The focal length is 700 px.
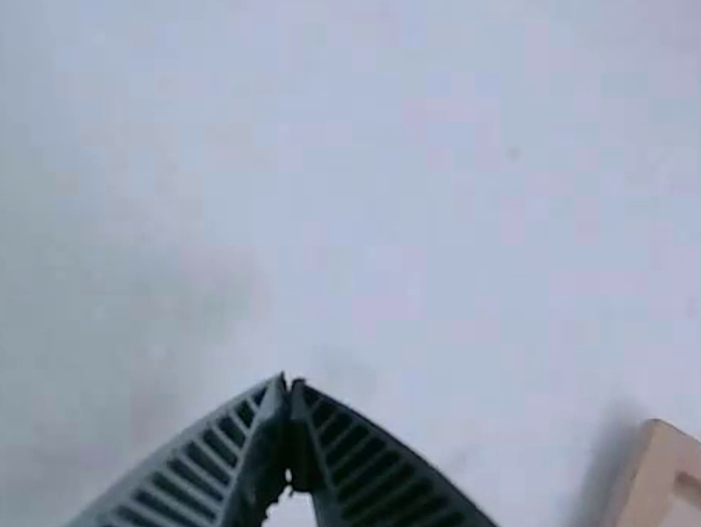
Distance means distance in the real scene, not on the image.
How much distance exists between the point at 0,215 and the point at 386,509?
0.448 ft

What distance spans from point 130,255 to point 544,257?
4.42 inches

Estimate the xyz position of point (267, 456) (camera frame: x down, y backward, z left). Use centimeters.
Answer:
(3.2, -11.3, 1.3)

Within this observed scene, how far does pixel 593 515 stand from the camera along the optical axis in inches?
6.89

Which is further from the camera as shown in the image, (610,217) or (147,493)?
(610,217)

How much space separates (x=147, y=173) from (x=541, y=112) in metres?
0.116

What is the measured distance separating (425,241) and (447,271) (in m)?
0.010

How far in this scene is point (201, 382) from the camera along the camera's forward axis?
17.3 cm

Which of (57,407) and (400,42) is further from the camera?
(400,42)

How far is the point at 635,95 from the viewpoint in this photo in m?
0.217

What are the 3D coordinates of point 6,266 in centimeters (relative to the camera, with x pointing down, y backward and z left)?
(0.1, -17.7, 8.8)

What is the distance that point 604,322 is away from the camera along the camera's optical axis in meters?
0.192

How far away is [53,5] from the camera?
0.205m

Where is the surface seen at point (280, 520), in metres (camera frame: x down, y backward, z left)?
(0.061, -0.165, 0.017)

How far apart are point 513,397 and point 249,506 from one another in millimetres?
98

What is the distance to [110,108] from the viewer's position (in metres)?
0.195

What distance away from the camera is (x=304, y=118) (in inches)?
7.90

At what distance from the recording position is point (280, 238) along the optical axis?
0.188 metres

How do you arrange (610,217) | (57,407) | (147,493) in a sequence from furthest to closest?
1. (610,217)
2. (57,407)
3. (147,493)

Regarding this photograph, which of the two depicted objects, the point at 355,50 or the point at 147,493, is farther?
the point at 355,50

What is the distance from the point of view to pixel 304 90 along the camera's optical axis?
0.204 m

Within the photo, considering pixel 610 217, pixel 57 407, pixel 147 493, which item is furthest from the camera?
pixel 610 217

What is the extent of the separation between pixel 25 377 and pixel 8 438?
15 mm
